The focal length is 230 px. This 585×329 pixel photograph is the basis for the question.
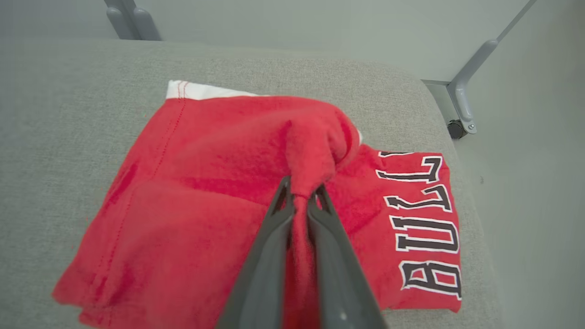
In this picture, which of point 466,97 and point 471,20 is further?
point 466,97

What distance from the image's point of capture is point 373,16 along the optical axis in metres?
0.559

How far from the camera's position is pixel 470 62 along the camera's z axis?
667 millimetres

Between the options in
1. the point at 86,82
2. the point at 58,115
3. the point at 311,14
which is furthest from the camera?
the point at 311,14

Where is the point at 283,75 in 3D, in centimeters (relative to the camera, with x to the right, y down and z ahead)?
(-1.2, -10.6, 27.2)

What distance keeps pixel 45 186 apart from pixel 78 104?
0.089m

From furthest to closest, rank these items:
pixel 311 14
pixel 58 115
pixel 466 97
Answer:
pixel 466 97
pixel 311 14
pixel 58 115

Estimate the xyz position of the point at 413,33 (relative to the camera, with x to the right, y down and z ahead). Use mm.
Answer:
(325, -349, 599)

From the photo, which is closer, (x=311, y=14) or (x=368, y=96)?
(x=368, y=96)

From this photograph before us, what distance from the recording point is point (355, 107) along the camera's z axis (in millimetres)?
261

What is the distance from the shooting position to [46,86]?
0.746 feet

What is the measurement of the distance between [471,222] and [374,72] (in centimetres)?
21.0

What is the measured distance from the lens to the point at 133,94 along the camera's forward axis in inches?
9.11

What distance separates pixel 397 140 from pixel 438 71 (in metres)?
0.640

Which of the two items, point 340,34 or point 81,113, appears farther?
point 340,34

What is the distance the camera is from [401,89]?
0.292 meters

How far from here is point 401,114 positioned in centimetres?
26.8

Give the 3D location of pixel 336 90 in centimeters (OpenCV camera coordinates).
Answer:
(5.2, -8.7, 27.1)

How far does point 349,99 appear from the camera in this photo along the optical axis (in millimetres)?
266

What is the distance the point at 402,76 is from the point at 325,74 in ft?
0.375

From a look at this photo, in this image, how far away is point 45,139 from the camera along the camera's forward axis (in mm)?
196

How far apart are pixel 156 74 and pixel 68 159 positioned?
0.402ft

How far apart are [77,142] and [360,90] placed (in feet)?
0.986
